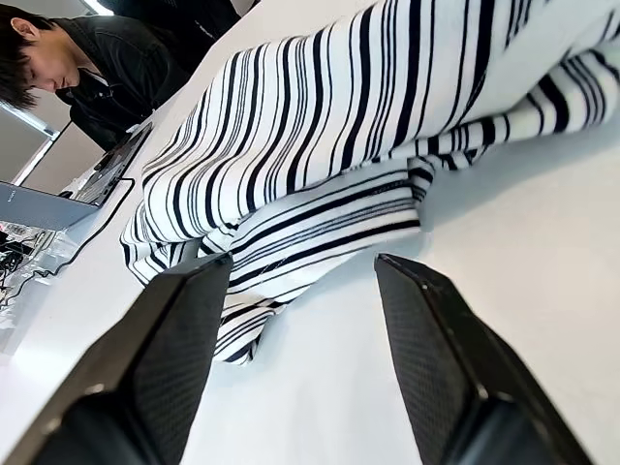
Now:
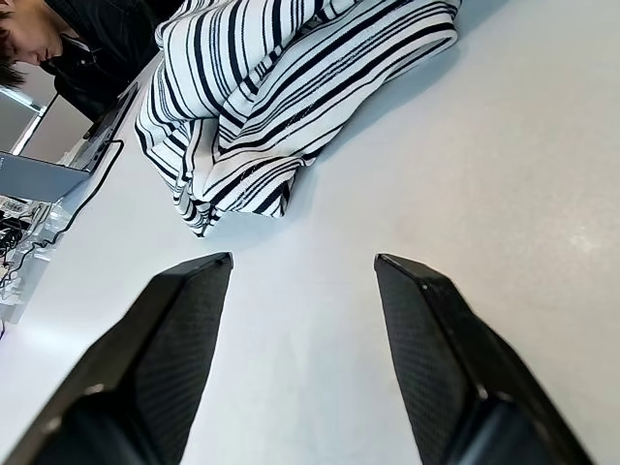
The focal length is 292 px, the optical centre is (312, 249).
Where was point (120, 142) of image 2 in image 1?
[131, 181]
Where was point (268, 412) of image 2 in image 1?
out of view
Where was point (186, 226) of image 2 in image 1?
hidden
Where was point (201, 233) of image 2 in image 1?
hidden
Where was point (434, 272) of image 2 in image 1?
on the gripper
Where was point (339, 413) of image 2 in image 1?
out of view
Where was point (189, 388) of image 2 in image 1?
on the gripper
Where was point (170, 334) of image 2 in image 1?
on the gripper
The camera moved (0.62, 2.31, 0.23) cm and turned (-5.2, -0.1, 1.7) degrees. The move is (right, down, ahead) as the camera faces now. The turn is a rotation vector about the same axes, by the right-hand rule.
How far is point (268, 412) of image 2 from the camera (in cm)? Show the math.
In image 1: out of view, so can't triangulate
Depth by eye ≈ 13.0 cm
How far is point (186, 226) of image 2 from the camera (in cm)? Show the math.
In image 1: hidden, so can't triangulate
Depth by eye ≈ 24.4 cm
